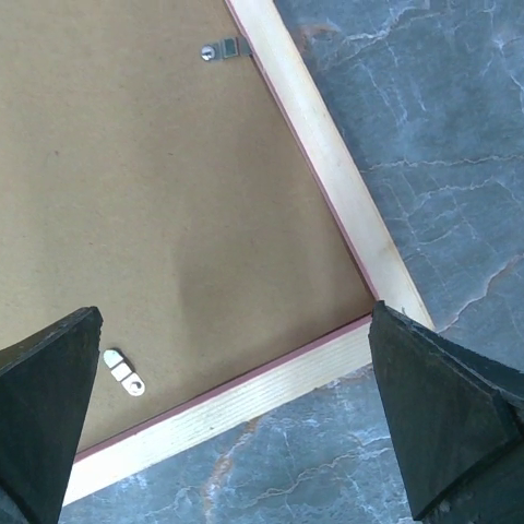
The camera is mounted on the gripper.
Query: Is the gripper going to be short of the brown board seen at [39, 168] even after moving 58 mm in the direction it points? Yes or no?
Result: Yes
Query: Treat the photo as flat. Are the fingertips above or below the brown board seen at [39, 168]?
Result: Below
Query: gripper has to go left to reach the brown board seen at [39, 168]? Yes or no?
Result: Yes
